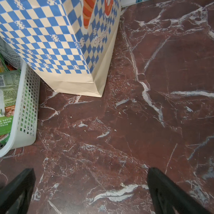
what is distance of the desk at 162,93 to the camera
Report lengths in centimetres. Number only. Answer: 29.7
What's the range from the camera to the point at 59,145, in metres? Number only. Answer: 0.299
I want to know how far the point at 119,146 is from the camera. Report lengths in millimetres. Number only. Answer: 272
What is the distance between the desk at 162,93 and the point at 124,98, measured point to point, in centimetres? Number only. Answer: 8.4
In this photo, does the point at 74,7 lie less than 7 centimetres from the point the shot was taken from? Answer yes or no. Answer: no
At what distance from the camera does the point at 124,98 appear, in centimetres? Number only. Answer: 30.9
